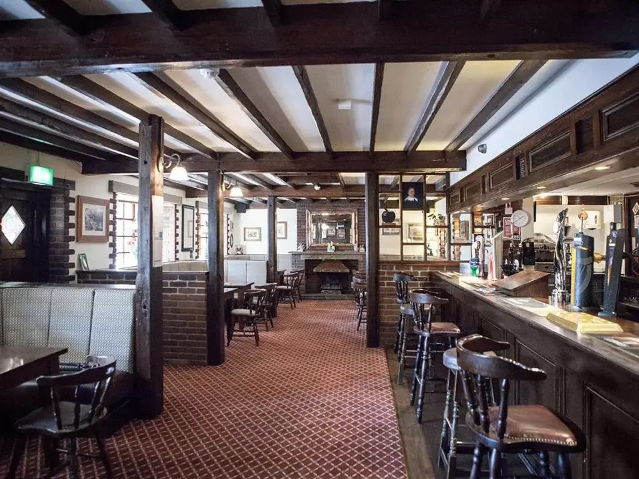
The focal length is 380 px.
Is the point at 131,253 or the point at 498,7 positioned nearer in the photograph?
the point at 498,7

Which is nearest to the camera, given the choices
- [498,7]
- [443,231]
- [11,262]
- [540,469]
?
[498,7]

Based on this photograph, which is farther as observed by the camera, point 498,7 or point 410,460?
point 410,460

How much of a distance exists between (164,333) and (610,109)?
466cm

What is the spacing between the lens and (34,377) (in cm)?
225

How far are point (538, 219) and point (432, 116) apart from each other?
17.7ft

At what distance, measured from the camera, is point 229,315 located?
218 inches

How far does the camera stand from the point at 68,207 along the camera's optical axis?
4934 mm

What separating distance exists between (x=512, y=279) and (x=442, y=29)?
2.13 metres

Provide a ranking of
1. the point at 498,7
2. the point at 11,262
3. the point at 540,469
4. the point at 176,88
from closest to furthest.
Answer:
the point at 498,7 < the point at 540,469 < the point at 176,88 < the point at 11,262

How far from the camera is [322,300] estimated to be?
366 inches

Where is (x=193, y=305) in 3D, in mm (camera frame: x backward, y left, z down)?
(-4492, 1499, 788)

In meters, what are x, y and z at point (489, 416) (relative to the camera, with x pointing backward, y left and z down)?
(-1.61, -0.72, 0.75)

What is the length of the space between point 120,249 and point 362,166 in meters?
4.15

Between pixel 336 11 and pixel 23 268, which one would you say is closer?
pixel 336 11

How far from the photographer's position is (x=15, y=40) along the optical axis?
6.57 ft

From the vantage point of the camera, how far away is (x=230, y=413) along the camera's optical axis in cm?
314

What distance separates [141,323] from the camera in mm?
3074

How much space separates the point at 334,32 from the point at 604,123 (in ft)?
5.27

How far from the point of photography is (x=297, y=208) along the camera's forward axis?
10.4 m

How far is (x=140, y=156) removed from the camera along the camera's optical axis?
3.20 m

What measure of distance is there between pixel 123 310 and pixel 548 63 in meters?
3.62

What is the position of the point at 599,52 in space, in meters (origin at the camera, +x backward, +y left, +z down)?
(-1.81, -1.34, -0.90)
